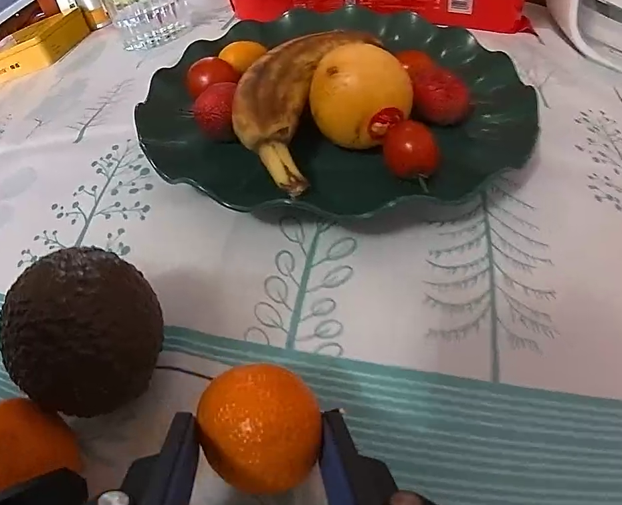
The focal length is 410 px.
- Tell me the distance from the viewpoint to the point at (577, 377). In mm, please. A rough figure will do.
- About 134 millimeters
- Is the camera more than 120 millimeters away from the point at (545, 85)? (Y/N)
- Y
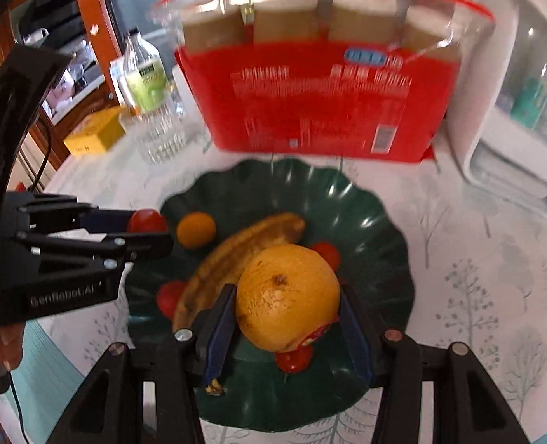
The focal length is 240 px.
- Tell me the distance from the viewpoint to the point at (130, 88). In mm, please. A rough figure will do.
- About 330 millimeters
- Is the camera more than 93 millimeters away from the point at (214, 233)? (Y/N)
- Y
